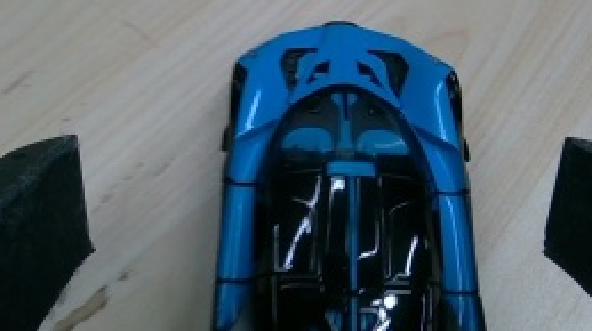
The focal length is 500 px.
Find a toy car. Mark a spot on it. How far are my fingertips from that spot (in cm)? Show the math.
Where the fingertips would meet: at (314, 154), depth: about 11.4 cm
Toy car: at (350, 316), depth: about 10.6 cm
Forward = object depth - fingertip depth = 10.6 - 11.4 = -0.8 cm
Right of the fingertips: about 0.7 cm
Down from the fingertips: about 3.5 cm
Total distance = sqrt(forward^2 + right^2 + down^2) = sqrt((-0.8)^2 + 0.7^2 + 3.5^2) = 3.7 cm
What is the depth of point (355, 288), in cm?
10.9
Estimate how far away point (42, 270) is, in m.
0.076
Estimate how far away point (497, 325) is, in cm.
13.4
